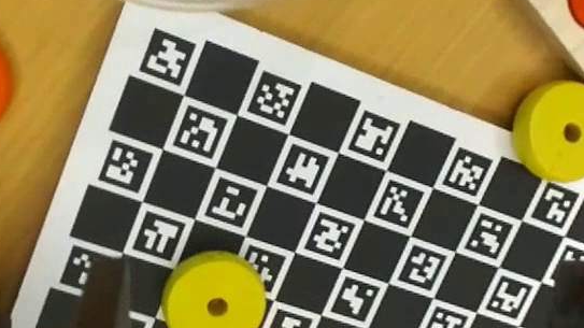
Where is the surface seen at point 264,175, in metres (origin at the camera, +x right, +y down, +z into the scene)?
(-0.010, 0.004, 0.280)

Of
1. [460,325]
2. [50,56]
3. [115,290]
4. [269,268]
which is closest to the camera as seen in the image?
[115,290]

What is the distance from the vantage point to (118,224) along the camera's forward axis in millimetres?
270

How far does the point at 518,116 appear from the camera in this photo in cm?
29.9

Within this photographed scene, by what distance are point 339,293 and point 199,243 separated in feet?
0.19

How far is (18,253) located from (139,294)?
0.153 feet

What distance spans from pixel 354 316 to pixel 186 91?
4.27 inches

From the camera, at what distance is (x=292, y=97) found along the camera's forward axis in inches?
10.88

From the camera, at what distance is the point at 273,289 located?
29.2 cm

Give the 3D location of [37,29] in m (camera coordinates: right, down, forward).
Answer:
(-0.085, -0.045, 0.255)

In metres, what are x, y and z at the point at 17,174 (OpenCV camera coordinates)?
(-0.096, 0.004, 0.268)

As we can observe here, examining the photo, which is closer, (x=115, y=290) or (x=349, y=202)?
(x=115, y=290)

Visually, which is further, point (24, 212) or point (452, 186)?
point (452, 186)

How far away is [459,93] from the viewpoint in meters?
0.30

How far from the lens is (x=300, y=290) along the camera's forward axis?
295mm

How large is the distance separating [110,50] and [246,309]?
103 mm

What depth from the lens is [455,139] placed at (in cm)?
29.7

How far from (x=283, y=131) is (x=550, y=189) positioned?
0.11m

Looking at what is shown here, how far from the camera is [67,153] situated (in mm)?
270

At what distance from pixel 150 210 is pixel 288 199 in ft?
0.16

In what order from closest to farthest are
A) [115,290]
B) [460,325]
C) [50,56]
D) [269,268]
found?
[115,290], [50,56], [269,268], [460,325]

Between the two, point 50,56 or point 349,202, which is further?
point 349,202

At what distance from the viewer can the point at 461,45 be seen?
0.29 metres
